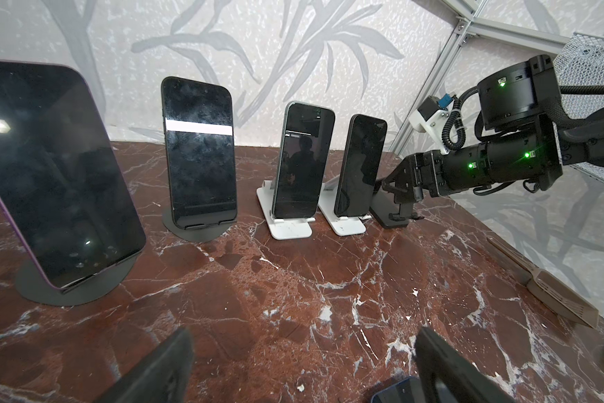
Input: How far past the fingertips, in the pointing direction, is the black stand seen at (32, 287)?
Output: ~9.0 cm
Input: Need to know: does aligning with the black stand seen at (32, 287) require a leftward move of the jaws? Write 1 for yes and 0 for no.
Output: 1
